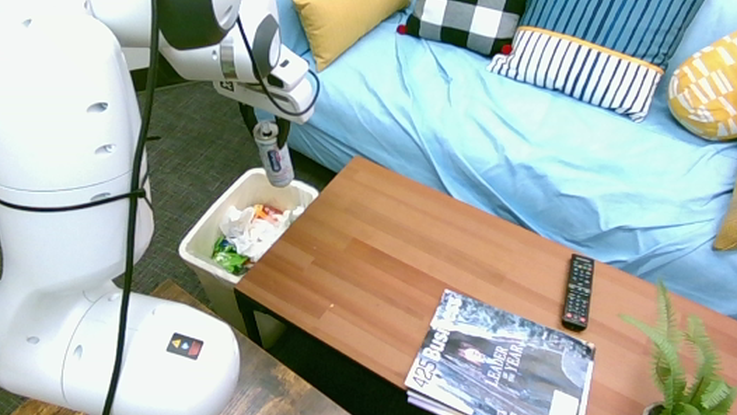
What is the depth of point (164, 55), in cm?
77.4
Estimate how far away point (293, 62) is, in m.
0.93
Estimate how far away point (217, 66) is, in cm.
79.9
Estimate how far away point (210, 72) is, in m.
0.81
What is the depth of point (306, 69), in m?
0.94
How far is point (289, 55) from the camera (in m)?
0.94
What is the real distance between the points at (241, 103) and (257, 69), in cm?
24.4
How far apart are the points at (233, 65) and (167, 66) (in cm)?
9.5
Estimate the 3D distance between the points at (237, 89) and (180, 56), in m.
0.22
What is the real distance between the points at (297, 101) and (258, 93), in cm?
8.8
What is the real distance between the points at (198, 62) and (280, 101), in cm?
19.9
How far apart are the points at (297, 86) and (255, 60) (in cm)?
15.2
